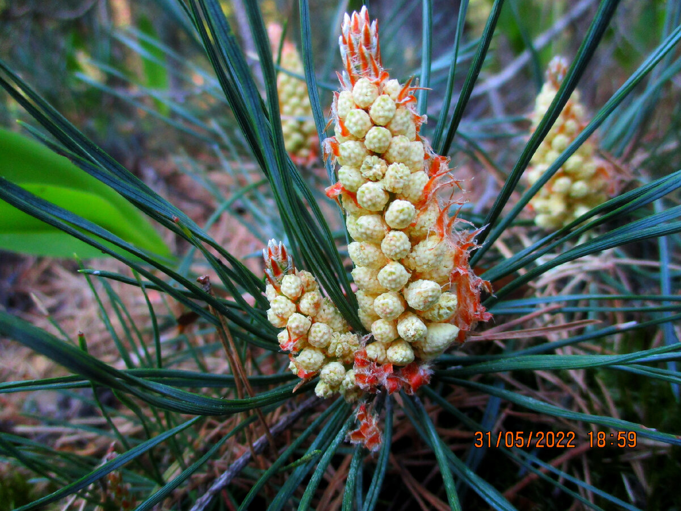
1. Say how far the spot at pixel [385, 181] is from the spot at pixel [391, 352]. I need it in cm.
2.3cm
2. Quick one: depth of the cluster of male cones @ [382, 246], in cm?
6.6cm
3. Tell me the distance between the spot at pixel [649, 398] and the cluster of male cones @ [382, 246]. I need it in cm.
6.4cm
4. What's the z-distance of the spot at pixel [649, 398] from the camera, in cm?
9.4cm
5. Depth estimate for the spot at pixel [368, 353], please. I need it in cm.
7.1cm
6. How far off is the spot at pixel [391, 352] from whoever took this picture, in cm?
7.0cm
